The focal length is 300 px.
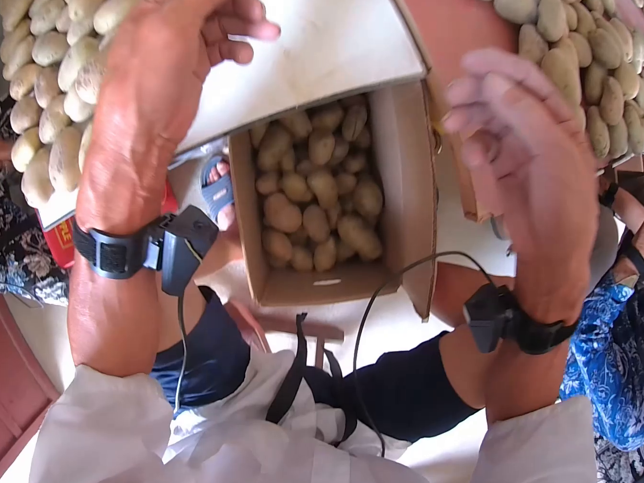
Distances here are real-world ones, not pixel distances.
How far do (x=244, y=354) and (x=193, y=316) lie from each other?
0.117 meters

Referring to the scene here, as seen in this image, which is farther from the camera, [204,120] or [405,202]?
[405,202]

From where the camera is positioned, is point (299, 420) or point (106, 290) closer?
point (106, 290)

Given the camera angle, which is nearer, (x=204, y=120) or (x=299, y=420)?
(x=204, y=120)

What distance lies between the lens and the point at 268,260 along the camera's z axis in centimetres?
66.0

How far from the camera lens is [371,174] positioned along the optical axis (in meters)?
0.620

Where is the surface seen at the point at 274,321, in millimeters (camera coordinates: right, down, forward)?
(-125, 218, 772)

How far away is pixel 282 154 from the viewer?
562mm

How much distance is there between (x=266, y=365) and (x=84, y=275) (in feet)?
1.030

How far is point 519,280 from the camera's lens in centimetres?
18.2

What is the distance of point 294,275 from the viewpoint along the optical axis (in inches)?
24.94

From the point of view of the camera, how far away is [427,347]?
0.418m

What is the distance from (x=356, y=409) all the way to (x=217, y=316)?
24.4 centimetres

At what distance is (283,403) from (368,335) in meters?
0.477

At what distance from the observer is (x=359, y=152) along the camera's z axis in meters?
0.593

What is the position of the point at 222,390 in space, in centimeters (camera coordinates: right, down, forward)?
(-12.6, 20.1, 33.9)

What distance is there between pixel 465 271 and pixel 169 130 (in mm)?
432

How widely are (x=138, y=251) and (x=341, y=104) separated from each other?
1.686 ft

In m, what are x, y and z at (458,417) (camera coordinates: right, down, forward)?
(0.219, 0.268, 0.359)

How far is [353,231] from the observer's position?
0.565m

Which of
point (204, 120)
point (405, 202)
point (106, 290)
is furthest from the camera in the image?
point (405, 202)

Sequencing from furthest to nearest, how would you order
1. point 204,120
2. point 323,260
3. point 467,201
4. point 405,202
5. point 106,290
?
point 323,260, point 405,202, point 467,201, point 204,120, point 106,290

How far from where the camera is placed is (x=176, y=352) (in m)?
0.286
